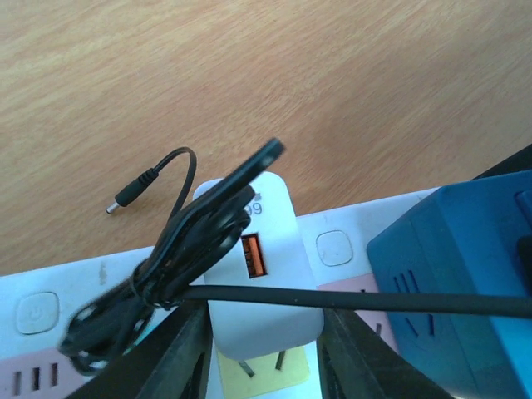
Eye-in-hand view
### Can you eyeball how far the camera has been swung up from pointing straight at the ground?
22°

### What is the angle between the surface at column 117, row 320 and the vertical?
65°

